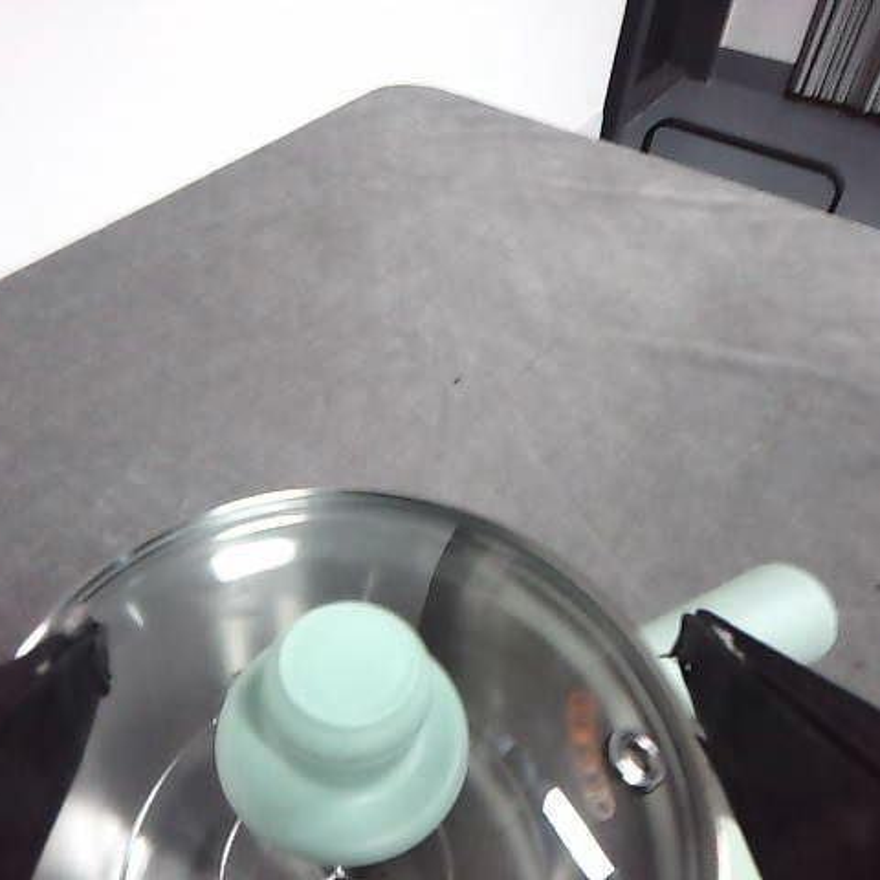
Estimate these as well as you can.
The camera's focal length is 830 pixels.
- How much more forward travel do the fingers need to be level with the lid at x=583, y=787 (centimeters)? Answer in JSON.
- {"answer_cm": 4.0}
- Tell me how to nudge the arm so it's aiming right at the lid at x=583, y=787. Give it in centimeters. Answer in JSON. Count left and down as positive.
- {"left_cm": -4.0, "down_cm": 6.5}
